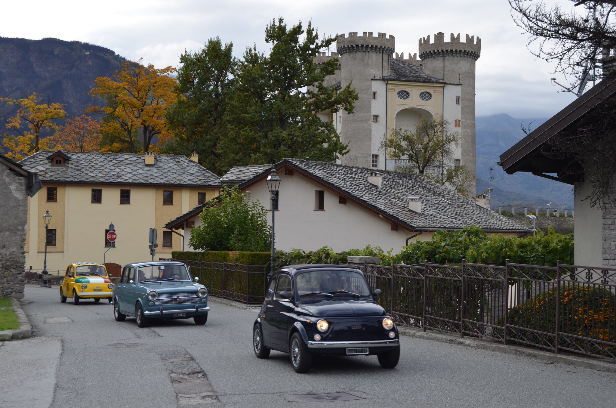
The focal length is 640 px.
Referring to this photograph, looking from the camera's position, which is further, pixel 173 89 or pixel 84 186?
pixel 173 89

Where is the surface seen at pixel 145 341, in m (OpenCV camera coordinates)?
(-3.72, 3.14, 14.66)

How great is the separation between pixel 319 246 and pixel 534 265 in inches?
833

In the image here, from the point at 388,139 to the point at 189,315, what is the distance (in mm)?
53841

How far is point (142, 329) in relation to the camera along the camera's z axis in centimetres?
1733

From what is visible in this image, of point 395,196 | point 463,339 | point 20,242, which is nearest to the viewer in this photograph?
point 463,339

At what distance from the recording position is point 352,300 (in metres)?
11.0

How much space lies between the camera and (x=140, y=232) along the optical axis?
55.1 m

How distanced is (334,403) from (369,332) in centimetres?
219

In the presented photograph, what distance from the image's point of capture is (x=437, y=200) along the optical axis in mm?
37938

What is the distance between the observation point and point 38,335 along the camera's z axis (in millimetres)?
16141

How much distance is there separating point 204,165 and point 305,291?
52600 millimetres

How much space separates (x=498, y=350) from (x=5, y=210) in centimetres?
2271

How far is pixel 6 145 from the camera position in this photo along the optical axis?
61000 millimetres

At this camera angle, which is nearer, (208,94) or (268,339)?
(268,339)

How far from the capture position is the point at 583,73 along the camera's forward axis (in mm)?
11273

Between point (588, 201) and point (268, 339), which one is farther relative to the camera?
point (588, 201)

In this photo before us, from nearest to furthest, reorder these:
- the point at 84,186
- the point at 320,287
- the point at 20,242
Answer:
the point at 320,287, the point at 20,242, the point at 84,186

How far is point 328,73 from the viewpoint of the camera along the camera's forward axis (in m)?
52.2

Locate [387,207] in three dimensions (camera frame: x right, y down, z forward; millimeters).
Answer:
(3797, 165, 30672)

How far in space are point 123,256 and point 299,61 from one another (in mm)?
22082

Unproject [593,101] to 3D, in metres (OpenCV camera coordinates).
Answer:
(5.57, -2.00, 12.52)

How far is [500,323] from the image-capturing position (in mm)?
13008
